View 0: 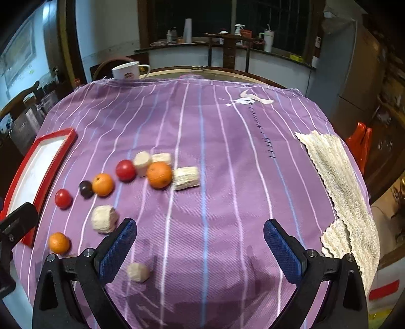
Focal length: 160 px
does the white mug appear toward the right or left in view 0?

left

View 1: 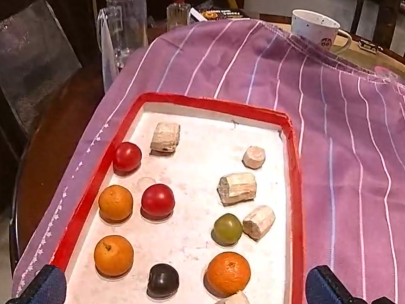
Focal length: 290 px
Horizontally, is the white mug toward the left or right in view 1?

right

